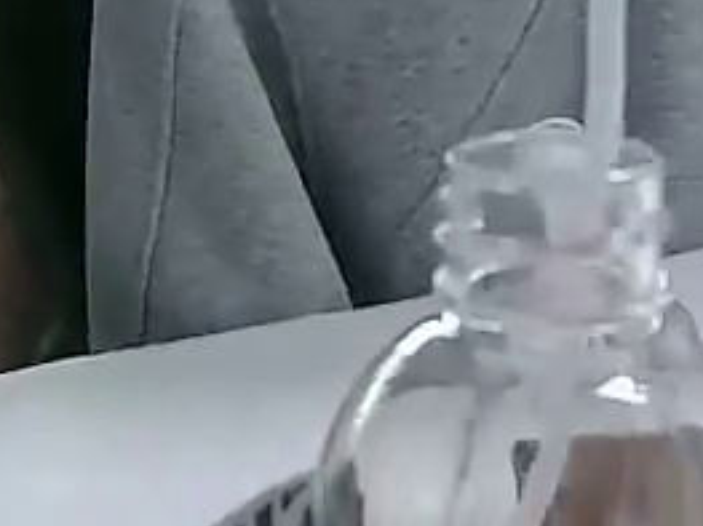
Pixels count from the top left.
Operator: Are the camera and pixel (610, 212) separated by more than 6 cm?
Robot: Yes
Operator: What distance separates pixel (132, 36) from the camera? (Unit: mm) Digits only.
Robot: 487
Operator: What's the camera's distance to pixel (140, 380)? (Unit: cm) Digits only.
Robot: 48.6
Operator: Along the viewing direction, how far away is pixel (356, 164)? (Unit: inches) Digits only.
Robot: 20.1
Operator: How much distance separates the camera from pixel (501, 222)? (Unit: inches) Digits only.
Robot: 4.0
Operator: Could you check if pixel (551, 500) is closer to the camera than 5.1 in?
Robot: Yes
